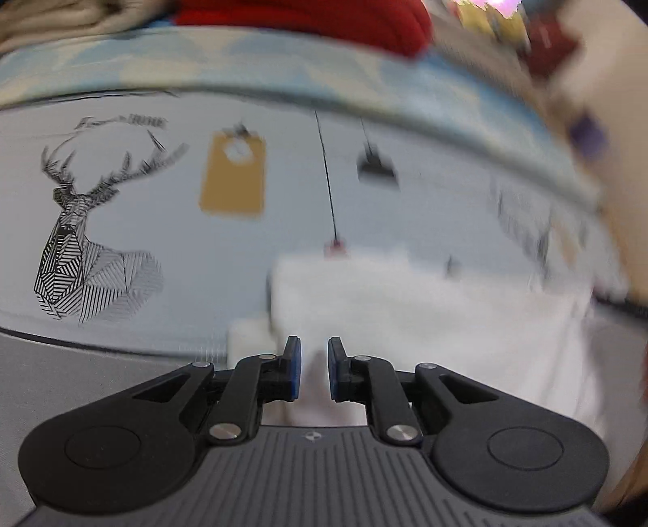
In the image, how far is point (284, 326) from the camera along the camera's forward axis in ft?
0.716

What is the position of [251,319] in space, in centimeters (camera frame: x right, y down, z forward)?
(-4.7, 3.6, 21.9)

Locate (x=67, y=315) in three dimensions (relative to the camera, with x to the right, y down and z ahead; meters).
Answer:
(-0.188, 0.034, 0.171)

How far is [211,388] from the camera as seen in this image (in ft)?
0.286

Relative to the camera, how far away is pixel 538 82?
930mm

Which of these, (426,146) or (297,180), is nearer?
(297,180)

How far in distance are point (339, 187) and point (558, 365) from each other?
372 millimetres

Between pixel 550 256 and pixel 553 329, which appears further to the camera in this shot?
pixel 550 256

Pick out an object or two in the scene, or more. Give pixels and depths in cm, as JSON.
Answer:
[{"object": "mat", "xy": [162, 210], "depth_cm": 23.6}, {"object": "white garment", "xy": [425, 324], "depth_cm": 26.2}]

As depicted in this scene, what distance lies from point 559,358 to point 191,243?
0.462 metres

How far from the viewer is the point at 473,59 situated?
2.966ft

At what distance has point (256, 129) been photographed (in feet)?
1.040

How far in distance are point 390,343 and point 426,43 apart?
2.132ft

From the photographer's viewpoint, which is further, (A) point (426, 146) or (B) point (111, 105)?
(A) point (426, 146)

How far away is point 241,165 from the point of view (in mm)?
285

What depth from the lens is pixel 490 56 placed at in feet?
2.880

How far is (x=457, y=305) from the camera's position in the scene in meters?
0.285

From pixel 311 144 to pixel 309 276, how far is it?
0.581ft
